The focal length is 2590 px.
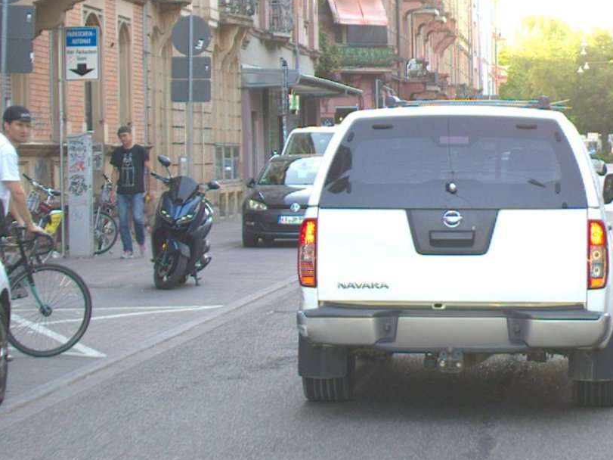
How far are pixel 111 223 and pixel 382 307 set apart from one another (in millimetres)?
22016

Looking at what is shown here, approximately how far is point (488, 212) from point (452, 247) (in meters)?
0.27

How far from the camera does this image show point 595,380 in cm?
1463

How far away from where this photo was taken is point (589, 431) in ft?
46.0

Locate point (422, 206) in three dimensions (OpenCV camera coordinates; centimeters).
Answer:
(63, -13, 1411)

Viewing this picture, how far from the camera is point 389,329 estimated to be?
14041 millimetres

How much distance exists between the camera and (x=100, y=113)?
3906cm

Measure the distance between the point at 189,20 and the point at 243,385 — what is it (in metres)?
30.4

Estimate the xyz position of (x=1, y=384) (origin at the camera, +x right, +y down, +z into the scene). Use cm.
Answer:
(-173, 87, 1475)

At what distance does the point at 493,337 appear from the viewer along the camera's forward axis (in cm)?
1403

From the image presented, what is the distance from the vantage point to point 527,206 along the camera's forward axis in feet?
46.0

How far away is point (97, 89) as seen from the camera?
1534 inches

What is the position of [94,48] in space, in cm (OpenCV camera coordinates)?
(-293, -249, 3593)

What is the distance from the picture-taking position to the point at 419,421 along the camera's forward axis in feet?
47.7

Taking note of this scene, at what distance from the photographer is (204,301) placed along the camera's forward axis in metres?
25.3
